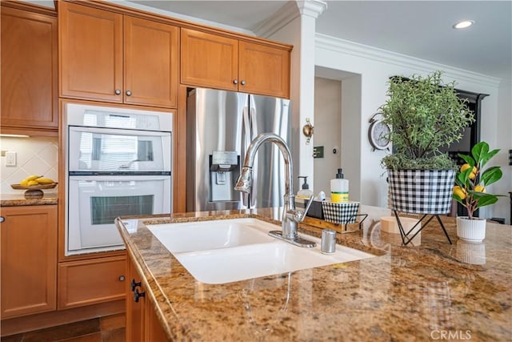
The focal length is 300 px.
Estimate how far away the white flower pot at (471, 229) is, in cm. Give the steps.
Opposite edges: (456, 229), (486, 229)
Real size ≈ 9.3 cm
Apparent size = 486 - 456 = 30 px
Depth = focal length × real size / apparent size = 300 × 9.3 / 30 = 93.0 cm
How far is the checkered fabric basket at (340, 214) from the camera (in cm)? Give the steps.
Opposite edges: (322, 211), (358, 212)
Real size ≈ 13.0 cm
Apparent size = √((358 - 322)² + (212 - 211)²) = 36 px
Depth = focal length × real size / apparent size = 300 × 13.0 / 36 = 108.3 cm
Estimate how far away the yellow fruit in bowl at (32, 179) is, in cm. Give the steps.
Opposite edges: (22, 181), (42, 176)
Real size ≈ 15.6 cm
Apparent size = √((42 - 22)² + (181 - 176)²) = 21 px
Depth = focal length × real size / apparent size = 300 × 15.6 / 21 = 222.9 cm
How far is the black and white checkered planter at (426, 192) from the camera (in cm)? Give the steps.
Opposite edges: (389, 191), (452, 192)
Real size ≈ 18.6 cm
Apparent size = √((452 - 389)² + (192 - 191)²) = 63 px
Depth = focal length × real size / apparent size = 300 × 18.6 / 63 = 88.6 cm
